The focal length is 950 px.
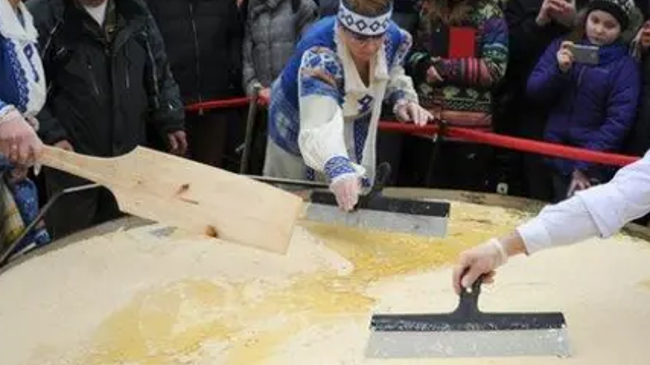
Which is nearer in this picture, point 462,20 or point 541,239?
point 541,239

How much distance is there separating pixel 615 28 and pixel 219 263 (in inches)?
84.2

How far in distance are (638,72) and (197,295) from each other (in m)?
2.31

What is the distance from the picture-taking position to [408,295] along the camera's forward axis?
2590mm

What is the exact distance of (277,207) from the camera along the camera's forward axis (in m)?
2.60

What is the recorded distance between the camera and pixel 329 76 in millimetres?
3084

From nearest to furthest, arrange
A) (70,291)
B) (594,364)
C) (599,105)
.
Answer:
(594,364)
(70,291)
(599,105)

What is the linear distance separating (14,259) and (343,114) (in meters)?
1.14

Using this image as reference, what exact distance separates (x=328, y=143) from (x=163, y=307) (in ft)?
2.43

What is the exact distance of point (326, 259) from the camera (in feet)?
9.33

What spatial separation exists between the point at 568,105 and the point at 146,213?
7.13ft

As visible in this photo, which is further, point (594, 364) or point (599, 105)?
point (599, 105)

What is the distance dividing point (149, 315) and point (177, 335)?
142mm

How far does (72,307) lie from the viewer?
8.15ft

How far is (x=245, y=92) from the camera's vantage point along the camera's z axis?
492 centimetres

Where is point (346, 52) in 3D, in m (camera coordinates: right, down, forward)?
(0.07, -0.43, 3.15)

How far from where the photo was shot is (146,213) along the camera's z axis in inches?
104

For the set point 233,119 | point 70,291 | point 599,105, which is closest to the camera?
point 70,291

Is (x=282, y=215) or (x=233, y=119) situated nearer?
(x=282, y=215)

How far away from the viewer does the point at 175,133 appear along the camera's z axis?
420 cm

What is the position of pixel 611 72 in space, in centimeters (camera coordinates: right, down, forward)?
(121, -47, 396)

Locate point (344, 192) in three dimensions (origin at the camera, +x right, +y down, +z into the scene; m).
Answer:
(0.06, 0.03, 2.84)

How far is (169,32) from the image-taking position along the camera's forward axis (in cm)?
482
